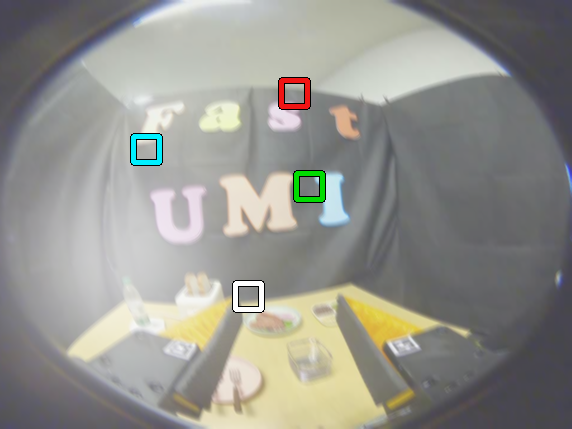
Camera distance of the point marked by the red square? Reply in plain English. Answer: Looks like 100.5 centimetres.
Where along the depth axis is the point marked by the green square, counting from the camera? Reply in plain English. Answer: I'd say 96.5 centimetres.
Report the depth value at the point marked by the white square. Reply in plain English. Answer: That's 85.9 centimetres.
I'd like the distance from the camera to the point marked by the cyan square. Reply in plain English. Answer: The point marked by the cyan square sits about 81.8 centimetres away.
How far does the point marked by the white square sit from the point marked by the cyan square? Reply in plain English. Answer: It comes to 104.8 centimetres.
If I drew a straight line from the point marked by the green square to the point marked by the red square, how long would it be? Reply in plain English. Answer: 71.8 centimetres
